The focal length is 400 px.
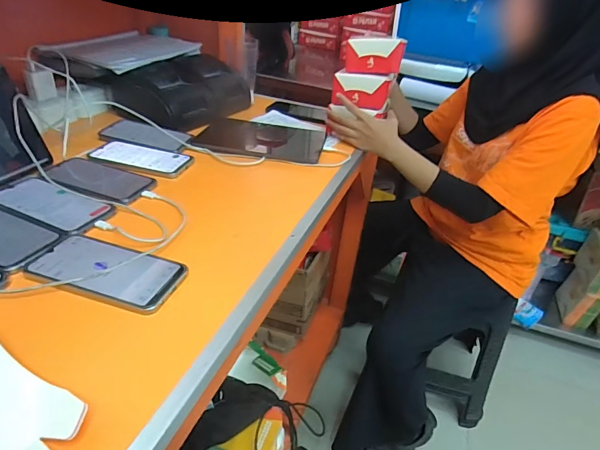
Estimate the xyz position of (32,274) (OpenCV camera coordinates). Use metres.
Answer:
(-0.306, 0.057, 0.470)

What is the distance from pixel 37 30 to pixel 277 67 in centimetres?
71.7

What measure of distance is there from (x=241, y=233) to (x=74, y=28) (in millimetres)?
788

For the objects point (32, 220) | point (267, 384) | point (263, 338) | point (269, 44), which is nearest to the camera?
point (32, 220)

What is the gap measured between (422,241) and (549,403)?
103.1 cm

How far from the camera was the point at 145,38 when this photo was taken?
3.460 feet

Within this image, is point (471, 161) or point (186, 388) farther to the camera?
point (471, 161)

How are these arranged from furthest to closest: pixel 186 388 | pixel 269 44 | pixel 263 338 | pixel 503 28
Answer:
pixel 269 44 > pixel 263 338 > pixel 503 28 > pixel 186 388

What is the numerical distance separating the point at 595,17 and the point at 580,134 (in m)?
0.208

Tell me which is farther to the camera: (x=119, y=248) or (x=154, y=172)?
(x=154, y=172)

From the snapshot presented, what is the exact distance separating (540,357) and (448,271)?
2.702ft

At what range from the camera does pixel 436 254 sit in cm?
110.0

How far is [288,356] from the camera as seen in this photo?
1.154 meters

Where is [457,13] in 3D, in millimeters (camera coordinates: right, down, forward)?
(514, -689, 1260)

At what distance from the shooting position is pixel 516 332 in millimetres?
1583

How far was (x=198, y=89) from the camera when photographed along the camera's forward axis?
2.881 ft

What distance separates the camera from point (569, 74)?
71.9 centimetres

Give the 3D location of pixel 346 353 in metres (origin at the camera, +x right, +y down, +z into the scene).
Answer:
(0.160, 0.436, 1.330)

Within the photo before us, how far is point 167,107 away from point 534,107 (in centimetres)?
73.0

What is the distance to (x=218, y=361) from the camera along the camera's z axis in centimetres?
39.9

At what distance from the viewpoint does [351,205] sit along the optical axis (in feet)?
3.761

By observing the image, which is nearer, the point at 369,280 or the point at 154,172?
the point at 154,172

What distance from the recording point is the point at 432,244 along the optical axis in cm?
110.1
